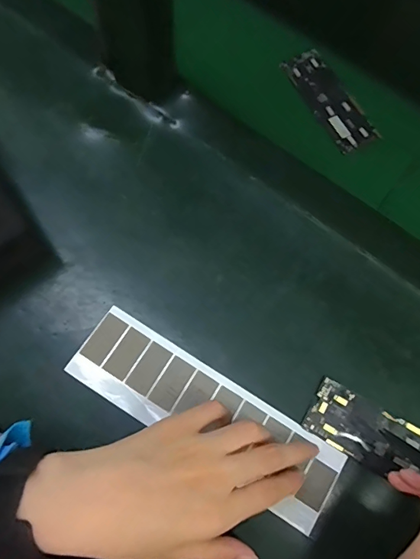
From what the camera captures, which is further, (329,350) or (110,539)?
(329,350)

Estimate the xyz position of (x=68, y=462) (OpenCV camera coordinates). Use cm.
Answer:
(-8.3, 10.7, 25.2)

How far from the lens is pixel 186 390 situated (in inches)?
13.40

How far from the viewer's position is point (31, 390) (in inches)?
13.30

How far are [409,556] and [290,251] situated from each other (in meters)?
0.230

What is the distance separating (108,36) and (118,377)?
28.5 cm

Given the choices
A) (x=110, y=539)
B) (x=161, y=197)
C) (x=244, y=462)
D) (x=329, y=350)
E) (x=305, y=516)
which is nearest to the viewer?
(x=110, y=539)

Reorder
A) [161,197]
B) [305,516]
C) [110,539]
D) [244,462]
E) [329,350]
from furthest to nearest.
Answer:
[161,197]
[329,350]
[305,516]
[244,462]
[110,539]

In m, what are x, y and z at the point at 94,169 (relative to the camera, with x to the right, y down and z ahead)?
(-0.107, -0.102, 0.400)

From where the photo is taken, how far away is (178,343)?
0.353 metres

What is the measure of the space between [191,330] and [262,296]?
0.067m

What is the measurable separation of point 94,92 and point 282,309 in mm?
273

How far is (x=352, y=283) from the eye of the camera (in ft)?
1.211

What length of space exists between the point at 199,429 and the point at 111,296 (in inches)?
5.45

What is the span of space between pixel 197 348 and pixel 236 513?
0.125 meters

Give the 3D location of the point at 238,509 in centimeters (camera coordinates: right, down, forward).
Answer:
(1.7, 14.2, 26.7)

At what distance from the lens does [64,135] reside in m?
0.406

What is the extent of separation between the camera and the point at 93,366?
34.3 centimetres

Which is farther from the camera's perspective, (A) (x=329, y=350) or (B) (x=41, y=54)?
(B) (x=41, y=54)

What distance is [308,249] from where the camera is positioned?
0.380 m

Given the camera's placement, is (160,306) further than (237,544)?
Yes

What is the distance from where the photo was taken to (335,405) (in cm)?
33.8

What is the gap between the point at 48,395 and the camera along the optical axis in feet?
1.110
